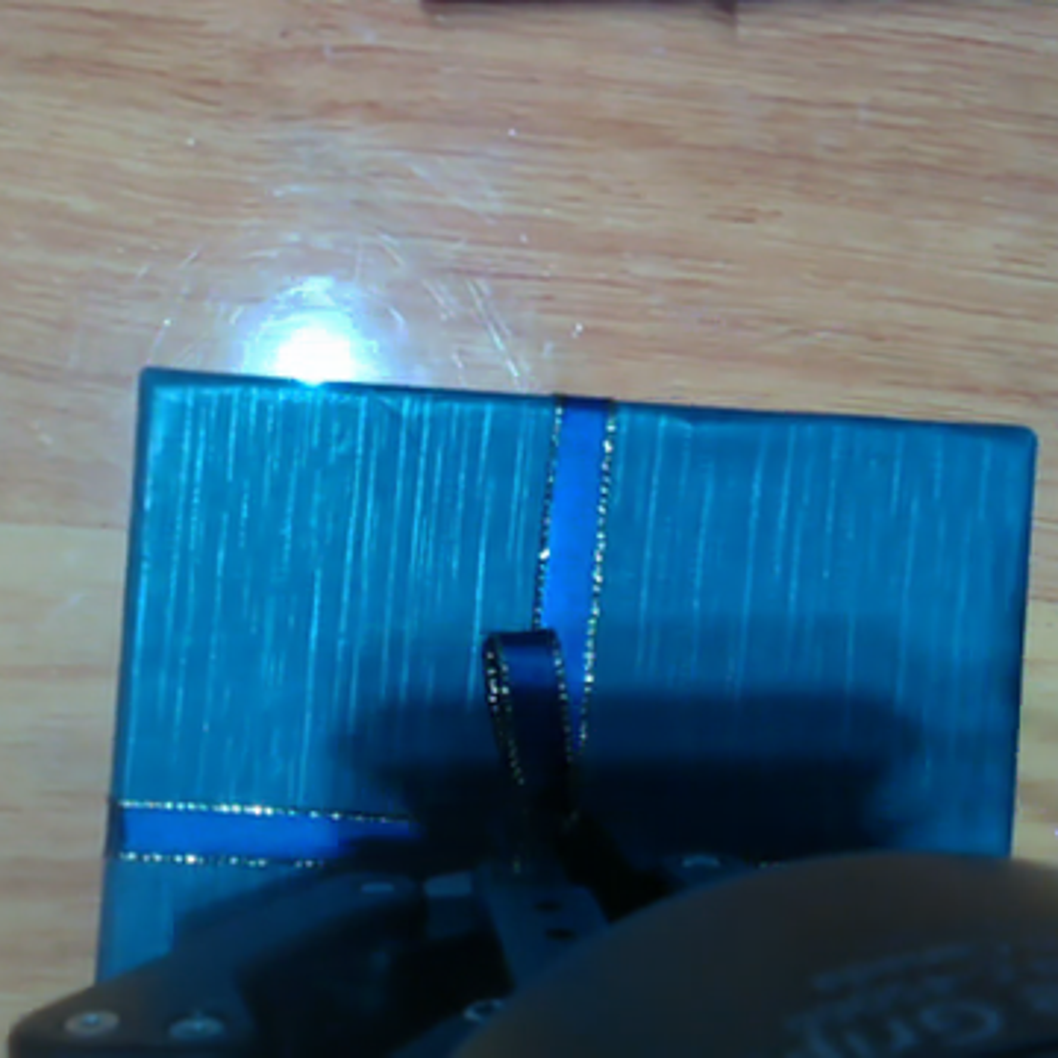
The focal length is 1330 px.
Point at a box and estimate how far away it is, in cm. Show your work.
Location: (762, 559)
Edge pixels: (121, 671), (1015, 731)
Size in pixels = √((1015 − 121)² + (731 − 671)²) = 896 px
Physical size ≈ 15.1 cm
Distance from the camera = focal length × physical size / size in pixels = 1330 × 15.1 / 896 = 22.4 cm
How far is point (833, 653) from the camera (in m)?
0.225
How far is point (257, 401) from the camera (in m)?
0.228
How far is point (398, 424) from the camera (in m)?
0.229
